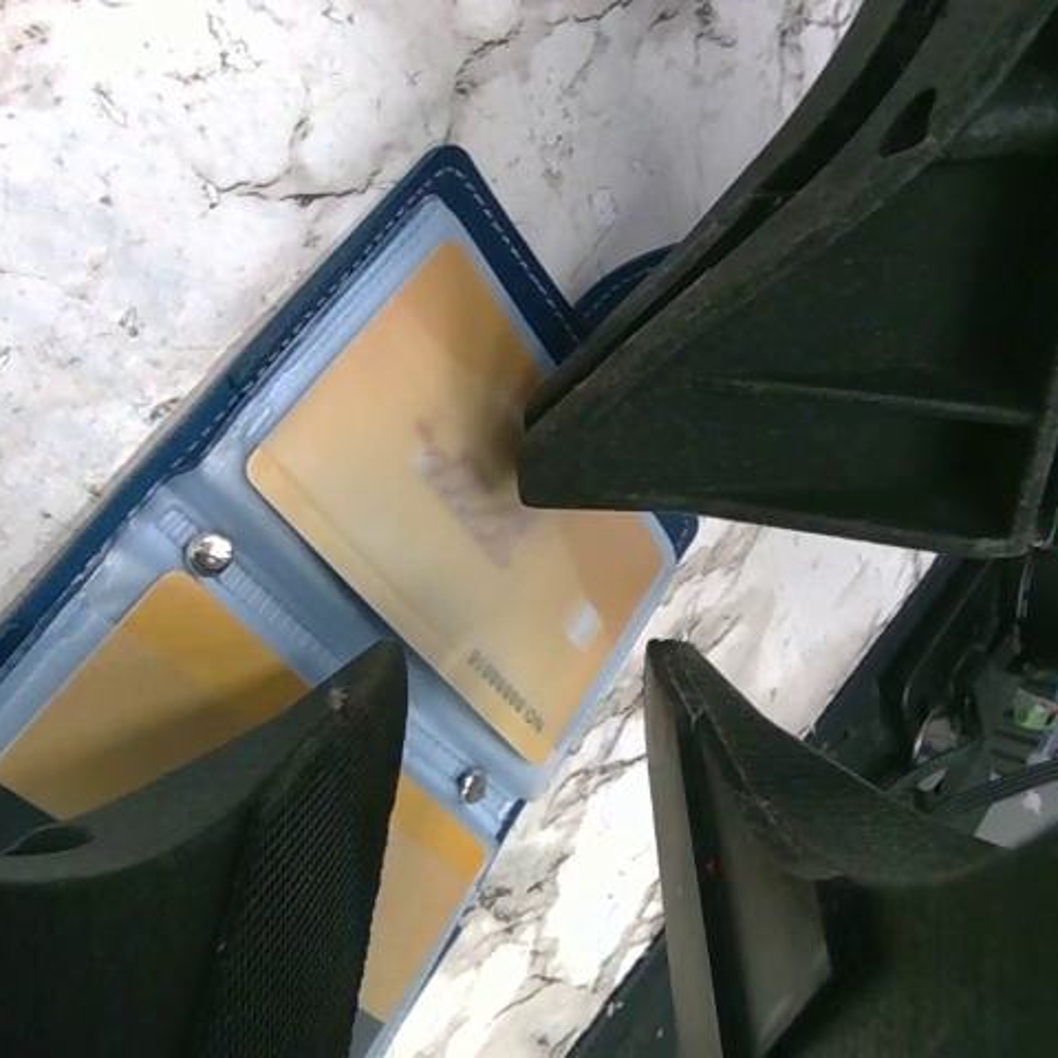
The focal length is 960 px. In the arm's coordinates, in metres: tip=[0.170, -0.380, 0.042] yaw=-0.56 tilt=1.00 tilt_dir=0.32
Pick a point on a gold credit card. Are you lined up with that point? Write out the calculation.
Gold credit card: pixel (505, 585)
Where the gripper would land if lowered vertically: (437, 633)
Error right in the image ≈ 0.016 m
Error up in the image ≈ 0.006 m
Image right, in the arm's axes = (cos(yaw), sin(yaw)) = (cos(-0.56), sin(-0.56)) = (0.847, -0.531)
Image up, in the arm's axes = (-sin(yaw), cos(yaw)) = (0.531, 0.847)
Move = error right × image right + error up × image up = 0.016 × (0.847, -0.531) + 0.006 × (0.531, 0.847) = (0.017, -0.003) m
Target = tip + move = (0.170, -0.380) + (0.017, -0.003) = (0.187, -0.383) m
Distance to move = √(0.017² + (-0.003)²) = 0.017 m
Lined up (within 0.02 m)? 0.017 < 0.02, so yes
